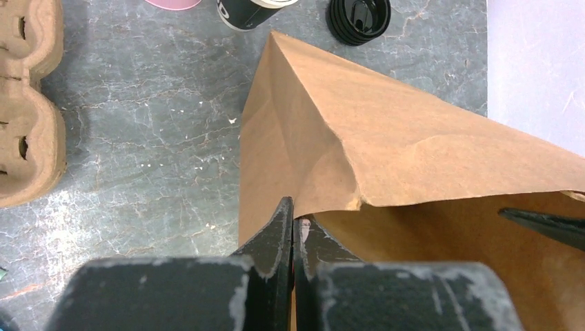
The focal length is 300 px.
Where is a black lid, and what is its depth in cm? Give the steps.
Pixel: (358, 17)
Edge pixels: (327, 22), (388, 22)
Size in pixels = 388 - 327 = 61 px
Actual size: about 9.4 cm
Distance from the camera = focal length * actual size / size in pixels = 300 * 9.4 / 61 = 46.2 cm
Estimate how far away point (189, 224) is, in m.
0.38
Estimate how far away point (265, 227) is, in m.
0.10
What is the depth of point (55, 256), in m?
0.32
